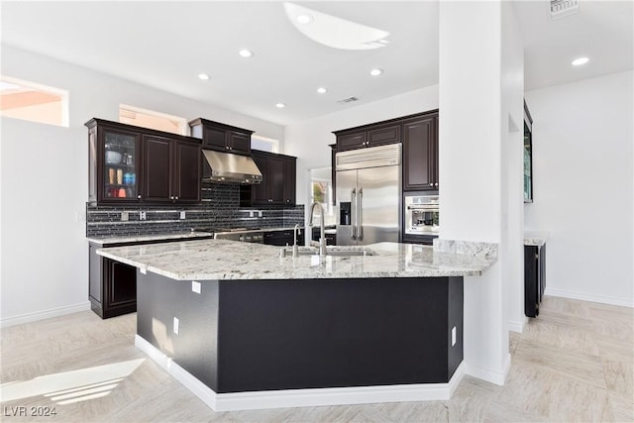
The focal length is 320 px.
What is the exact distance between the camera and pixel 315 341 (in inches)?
78.0

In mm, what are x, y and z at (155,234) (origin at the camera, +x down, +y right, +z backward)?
(322, -2290, -4477)

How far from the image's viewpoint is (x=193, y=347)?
2.15 meters

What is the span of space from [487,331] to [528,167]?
124 inches

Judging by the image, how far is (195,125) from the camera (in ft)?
16.0

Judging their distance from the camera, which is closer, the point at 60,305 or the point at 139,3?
the point at 139,3

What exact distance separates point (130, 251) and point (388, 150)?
3375mm

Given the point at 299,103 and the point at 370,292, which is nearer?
the point at 370,292

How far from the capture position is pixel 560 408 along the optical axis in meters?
1.96

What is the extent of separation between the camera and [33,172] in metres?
3.56

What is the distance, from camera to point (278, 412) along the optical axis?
1912mm

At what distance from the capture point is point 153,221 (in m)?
4.54

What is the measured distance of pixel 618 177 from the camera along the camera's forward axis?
4.07 m

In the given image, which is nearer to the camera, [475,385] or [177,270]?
[177,270]

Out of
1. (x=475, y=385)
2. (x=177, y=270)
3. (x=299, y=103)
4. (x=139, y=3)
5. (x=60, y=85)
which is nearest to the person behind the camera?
(x=177, y=270)

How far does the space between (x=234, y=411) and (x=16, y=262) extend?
10.8 feet

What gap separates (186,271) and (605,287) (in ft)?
17.0

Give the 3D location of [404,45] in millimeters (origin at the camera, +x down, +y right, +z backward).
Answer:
(-1806, 951, -3436)

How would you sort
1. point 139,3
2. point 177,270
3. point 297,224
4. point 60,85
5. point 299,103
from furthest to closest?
point 297,224 → point 299,103 → point 60,85 → point 139,3 → point 177,270

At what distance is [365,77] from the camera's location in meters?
4.31

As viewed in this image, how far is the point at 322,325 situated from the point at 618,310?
413cm

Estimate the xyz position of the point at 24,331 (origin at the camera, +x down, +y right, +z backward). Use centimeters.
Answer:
(124, -302, -327)

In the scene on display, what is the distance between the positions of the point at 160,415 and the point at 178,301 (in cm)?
70
